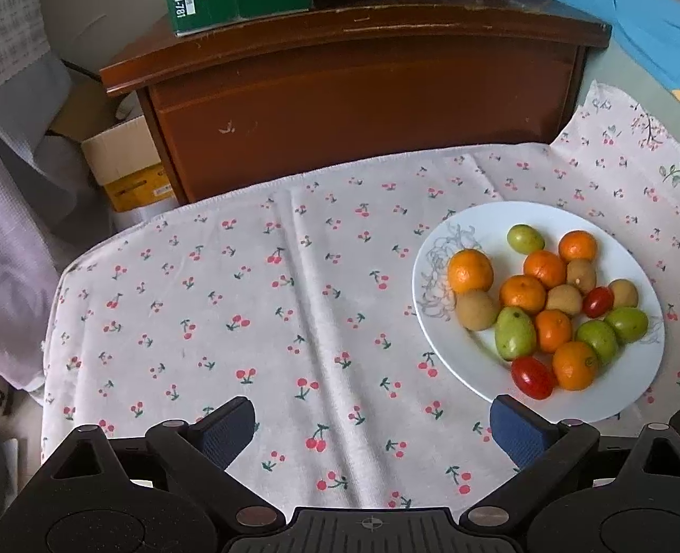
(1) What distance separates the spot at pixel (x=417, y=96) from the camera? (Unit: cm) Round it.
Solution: 34 cm
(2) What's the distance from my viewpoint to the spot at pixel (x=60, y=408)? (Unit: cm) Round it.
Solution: 24 cm
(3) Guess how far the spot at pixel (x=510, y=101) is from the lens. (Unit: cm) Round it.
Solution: 36 cm
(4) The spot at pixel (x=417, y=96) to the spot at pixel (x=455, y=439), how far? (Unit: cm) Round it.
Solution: 30 cm
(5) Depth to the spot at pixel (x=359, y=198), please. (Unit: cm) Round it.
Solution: 35 cm
